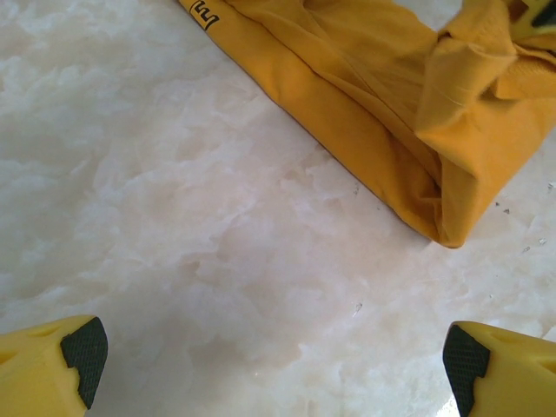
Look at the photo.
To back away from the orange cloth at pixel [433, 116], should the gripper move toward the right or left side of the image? Left.
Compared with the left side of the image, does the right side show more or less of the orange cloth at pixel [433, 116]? More.
